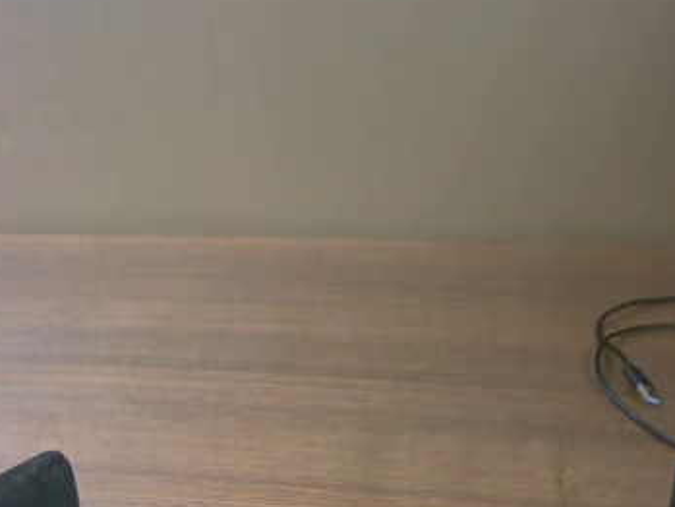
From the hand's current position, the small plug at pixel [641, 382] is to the right.
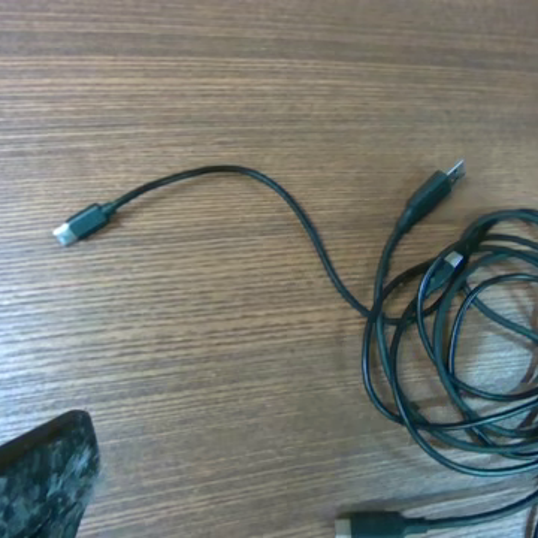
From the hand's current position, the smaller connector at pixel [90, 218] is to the left.
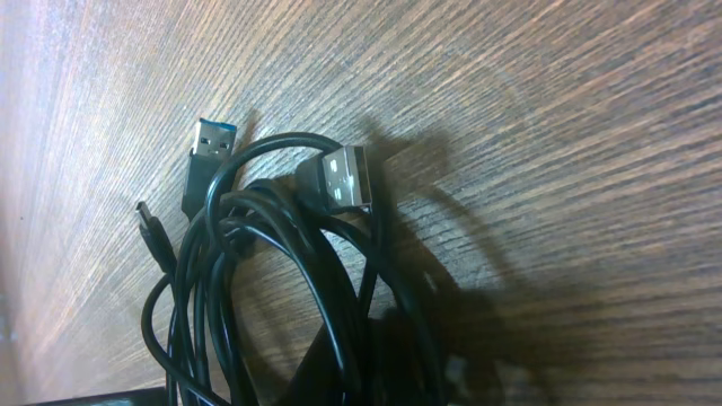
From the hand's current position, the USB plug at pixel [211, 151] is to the left.
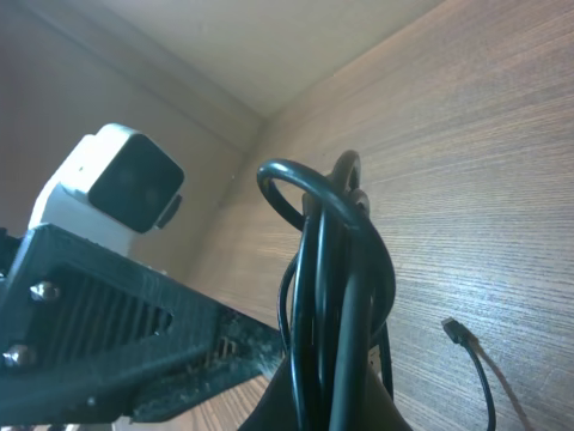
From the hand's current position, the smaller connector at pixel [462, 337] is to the right.
